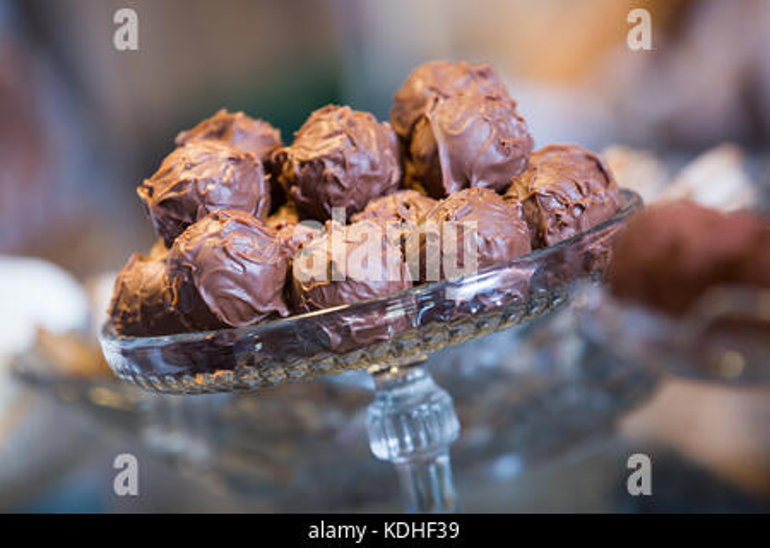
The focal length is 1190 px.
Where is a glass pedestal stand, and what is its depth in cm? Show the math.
Position in the image: (414, 435)
Endpoints: (396, 369), (435, 511)
Size in the image = √((435 − 396)² + (511 − 369)²) = 147 px
Physical size ≈ 4.5 cm
Distance = focal length × physical size / size in the image = 1190 × 4.5 / 147 = 36.4 cm
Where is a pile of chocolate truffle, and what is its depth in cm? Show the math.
Position in the image: (356, 178)
Endpoints: (124, 268), (592, 154)
Size in the image = √((592 − 124)² + (268 − 154)²) = 482 px
Physical size ≈ 14.6 cm
Distance = focal length × physical size / size in the image = 1190 × 14.6 / 482 = 36.0 cm
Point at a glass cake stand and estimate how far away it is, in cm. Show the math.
Position in the image: (379, 350)
Endpoints: (122, 375), (599, 273)
Size in the image = √((599 − 122)² + (375 − 273)²) = 488 px
Physical size ≈ 13.5 cm
Distance = focal length × physical size / size in the image = 1190 × 13.5 / 488 = 32.9 cm
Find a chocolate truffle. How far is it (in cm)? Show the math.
Position in the image: (204, 187)
Endpoints: (142, 201), (262, 172)
Size in the image = √((262 − 142)² + (201 − 172)²) = 123 px
Physical size ≈ 3.7 cm
Distance = focal length × physical size / size in the image = 1190 × 3.7 / 123 = 35.8 cm
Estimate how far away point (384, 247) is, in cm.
33.3
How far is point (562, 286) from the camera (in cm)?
33.6
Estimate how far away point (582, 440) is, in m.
0.463
